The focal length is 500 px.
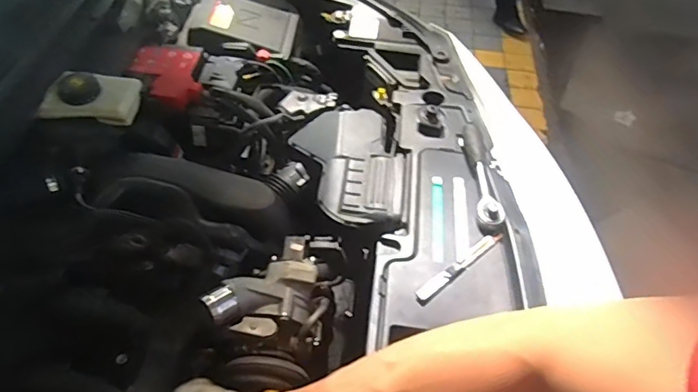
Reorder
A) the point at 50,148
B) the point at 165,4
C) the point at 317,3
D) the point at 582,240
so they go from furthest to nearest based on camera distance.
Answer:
the point at 317,3 > the point at 165,4 > the point at 582,240 > the point at 50,148

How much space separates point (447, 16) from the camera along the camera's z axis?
2.636 m

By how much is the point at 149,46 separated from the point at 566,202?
0.720m

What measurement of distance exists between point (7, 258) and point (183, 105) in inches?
12.63

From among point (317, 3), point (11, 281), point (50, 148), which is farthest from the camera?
point (317, 3)

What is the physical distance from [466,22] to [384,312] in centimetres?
235.7

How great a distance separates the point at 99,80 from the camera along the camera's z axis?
2.108 feet

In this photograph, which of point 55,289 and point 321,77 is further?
point 321,77

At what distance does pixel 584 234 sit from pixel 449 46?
0.397 meters

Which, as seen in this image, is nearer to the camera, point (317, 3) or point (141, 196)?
point (141, 196)

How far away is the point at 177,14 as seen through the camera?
929 millimetres

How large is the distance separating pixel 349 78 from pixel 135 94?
1.477ft

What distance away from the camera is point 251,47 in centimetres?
88.3

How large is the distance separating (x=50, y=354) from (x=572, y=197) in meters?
0.749

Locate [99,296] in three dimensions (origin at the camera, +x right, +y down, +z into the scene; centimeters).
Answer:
(-27.0, 10.9, 53.5)

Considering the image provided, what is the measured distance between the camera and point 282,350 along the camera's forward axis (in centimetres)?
61.1

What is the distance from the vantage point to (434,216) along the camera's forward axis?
67.0 centimetres

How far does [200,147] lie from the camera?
2.564 feet

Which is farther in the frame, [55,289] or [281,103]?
[281,103]

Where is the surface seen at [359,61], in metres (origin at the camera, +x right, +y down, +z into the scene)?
(0.019, -0.259, 0.955)

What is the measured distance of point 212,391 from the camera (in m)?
0.444

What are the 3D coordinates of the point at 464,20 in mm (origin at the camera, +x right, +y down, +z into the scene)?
(602, -919, 2624)

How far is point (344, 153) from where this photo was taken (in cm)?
75.9
